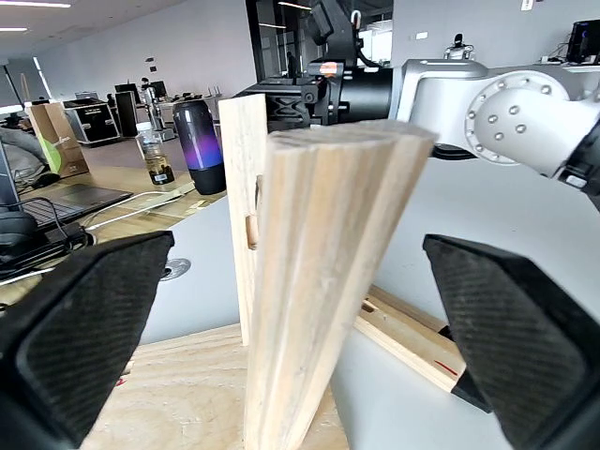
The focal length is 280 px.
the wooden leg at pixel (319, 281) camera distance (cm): 8.9
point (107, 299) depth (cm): 6.3
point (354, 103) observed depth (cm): 22.9
